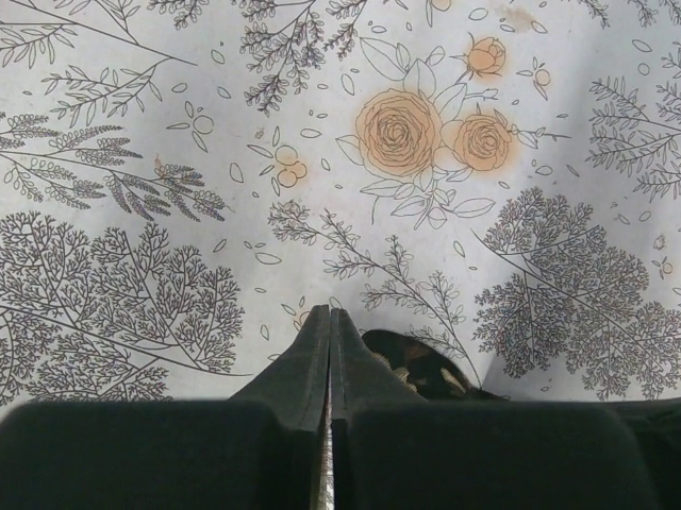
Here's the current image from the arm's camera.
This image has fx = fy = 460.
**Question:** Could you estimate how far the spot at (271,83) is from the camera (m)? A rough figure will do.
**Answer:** 0.20 m or so.

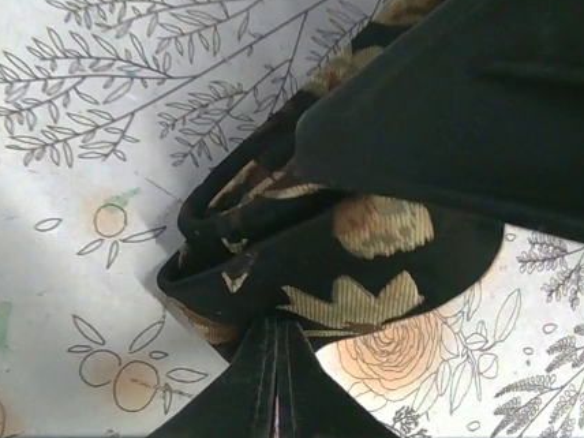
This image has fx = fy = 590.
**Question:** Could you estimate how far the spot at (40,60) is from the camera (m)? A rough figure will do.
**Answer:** 0.14 m or so.

